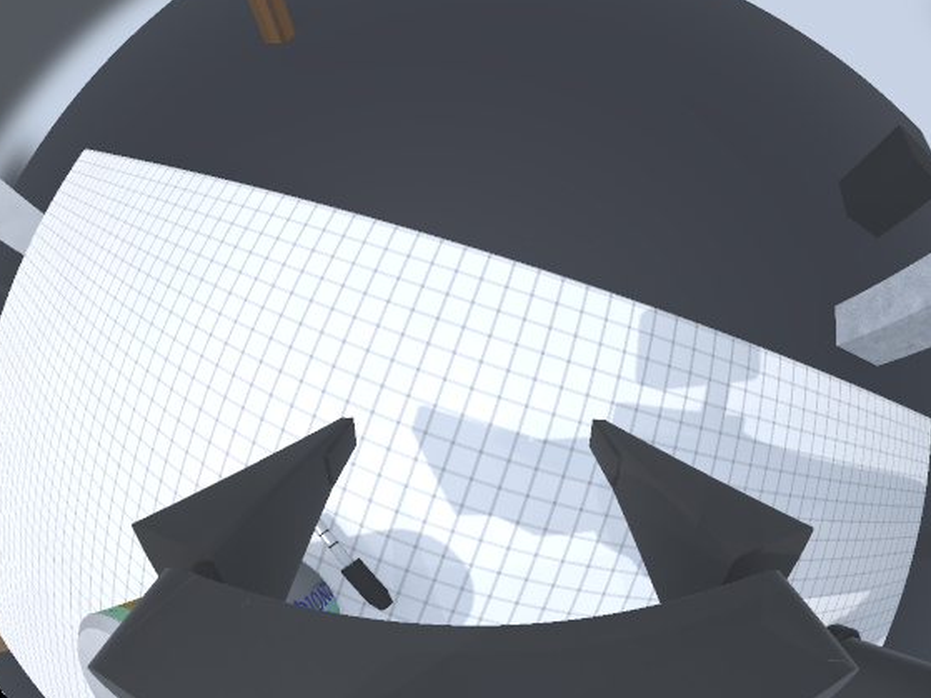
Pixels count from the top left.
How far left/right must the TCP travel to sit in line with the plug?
5.6 centimeters left.

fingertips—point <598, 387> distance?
8.1 centimeters.

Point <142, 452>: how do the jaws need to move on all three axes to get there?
21.3 centimeters left, 4.7 centimeters down and 1.8 centimeters forward.

